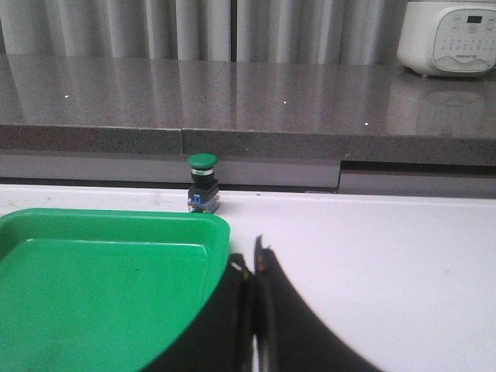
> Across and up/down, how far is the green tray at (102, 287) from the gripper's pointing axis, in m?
left: 0.14 m and down: 0.16 m
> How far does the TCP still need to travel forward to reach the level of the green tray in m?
0.21 m
